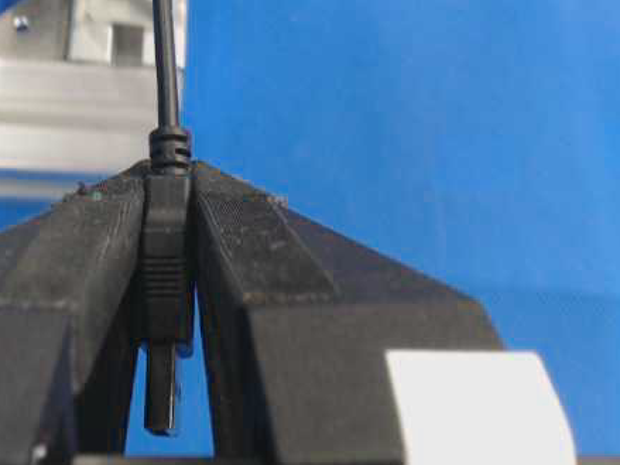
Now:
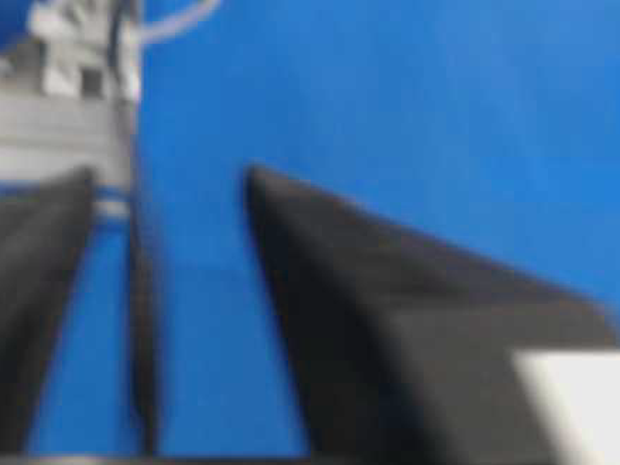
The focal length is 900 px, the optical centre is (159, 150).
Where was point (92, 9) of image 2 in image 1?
out of view
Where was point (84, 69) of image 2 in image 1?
[118, 27]
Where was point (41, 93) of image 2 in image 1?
[67, 60]
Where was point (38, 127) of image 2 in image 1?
[67, 101]
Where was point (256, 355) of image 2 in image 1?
hidden
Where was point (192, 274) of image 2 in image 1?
hidden
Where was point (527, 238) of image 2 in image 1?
out of view
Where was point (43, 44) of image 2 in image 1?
out of view
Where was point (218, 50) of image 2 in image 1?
out of view
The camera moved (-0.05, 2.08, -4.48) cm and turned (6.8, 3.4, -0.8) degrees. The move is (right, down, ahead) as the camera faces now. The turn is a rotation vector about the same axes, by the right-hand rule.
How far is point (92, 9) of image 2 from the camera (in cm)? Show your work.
Match in image 1: out of view, so can't triangulate
Depth: about 29.5 cm
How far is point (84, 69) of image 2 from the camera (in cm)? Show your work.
Match in image 1: (118, 27)
Lens distortion: small
Corrected for the turn = (118, 27) rotated by (-6.8, -3.4, 0.8) degrees = (66, 133)
Disparity in y = 133 - 69 = 64 px
Pixels from centre = 133 - 150 = -17 px
Depth = (focal length * move down - pixels from centre * move ahead) / disparity = (900 * 2.08 - (-17) * (-4.48)) / 64 = (1872 - 76.16) / 64 = 1795.84 / 64 = 28.1 cm
